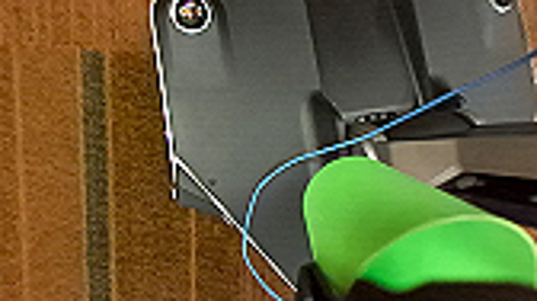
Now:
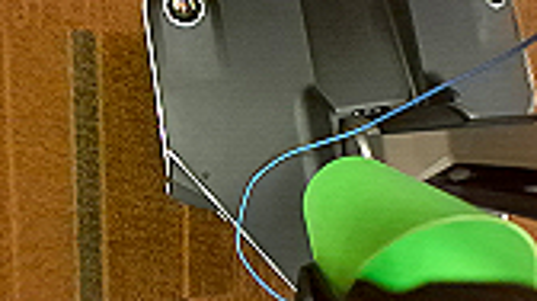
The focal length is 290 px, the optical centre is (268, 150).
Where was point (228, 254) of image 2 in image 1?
[235, 270]
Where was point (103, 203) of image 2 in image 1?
[112, 221]
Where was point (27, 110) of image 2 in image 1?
[36, 130]
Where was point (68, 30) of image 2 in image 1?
[78, 50]
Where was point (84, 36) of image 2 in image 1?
[93, 56]
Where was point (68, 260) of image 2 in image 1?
[77, 278]
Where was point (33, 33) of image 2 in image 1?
[43, 54]
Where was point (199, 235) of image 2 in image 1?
[206, 251]
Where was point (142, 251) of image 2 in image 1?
[148, 267]
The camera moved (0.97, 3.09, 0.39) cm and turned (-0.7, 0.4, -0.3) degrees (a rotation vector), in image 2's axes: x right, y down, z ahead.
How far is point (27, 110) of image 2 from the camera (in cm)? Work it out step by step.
Match in image 1: (36, 130)
Lens distortion: small
Without the rotation = (36, 130) rotated by (0.7, -0.4, 0.3) degrees = (33, 125)
Disparity in y = 125 − 110 = 15 px
Pixels from centre = 125 − 150 = -25 px
Depth = (focal length × move down − pixels from centre × move ahead) / disparity = (290 × 3.09 − (-25) × 0.39) / 15 = (896.1 − (-9.75)) / 15 = 905.85 / 15 = 60.4 cm
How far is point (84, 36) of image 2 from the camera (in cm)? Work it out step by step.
Match in image 1: (93, 56)
Lens distortion: small
Without the rotation = (93, 56) rotated by (0.7, -0.4, 0.3) degrees = (90, 51)
Disparity in y = 51 − 36 = 15 px
Pixels from centre = 51 − 150 = -99 px
Depth = (focal length × move down − pixels from centre × move ahead) / disparity = (290 × 3.09 − (-99) × 0.39) / 15 = (896.1 − (-38.61)) / 15 = 934.71 / 15 = 62.3 cm
